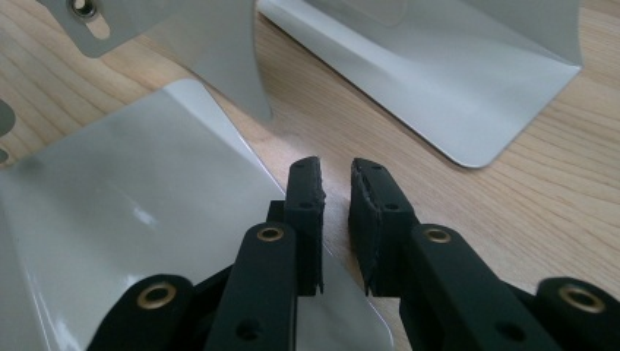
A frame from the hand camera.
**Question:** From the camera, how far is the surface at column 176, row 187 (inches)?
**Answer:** 4.7 in or so.

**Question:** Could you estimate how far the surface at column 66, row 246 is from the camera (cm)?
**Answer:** Depth: 10.8 cm.

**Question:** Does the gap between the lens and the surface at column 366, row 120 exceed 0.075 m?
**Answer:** Yes

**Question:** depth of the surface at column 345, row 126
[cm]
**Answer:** It's roughly 13.0 cm from the lens.

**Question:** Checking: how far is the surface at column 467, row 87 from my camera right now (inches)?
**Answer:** Looks like 5.4 in.

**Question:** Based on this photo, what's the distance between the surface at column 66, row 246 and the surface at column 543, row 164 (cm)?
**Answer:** I get 17.6 cm.

